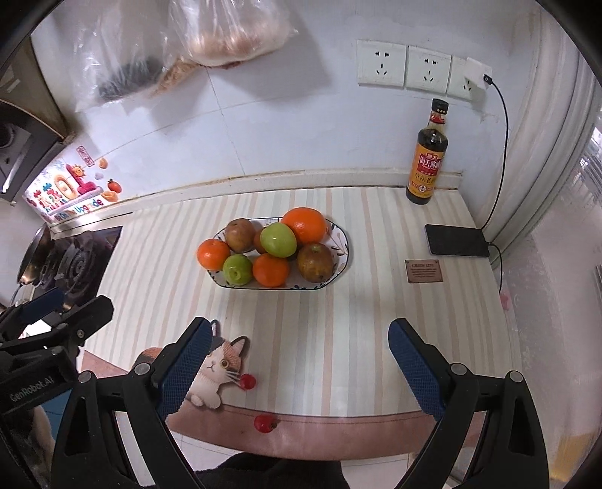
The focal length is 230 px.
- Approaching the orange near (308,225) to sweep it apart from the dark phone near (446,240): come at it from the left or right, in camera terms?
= right
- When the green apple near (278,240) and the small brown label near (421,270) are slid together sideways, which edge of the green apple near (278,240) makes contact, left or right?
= right
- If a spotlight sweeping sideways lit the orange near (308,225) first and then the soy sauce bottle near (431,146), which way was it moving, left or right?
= right
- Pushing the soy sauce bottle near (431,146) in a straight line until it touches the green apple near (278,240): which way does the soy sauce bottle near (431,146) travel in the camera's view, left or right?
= left
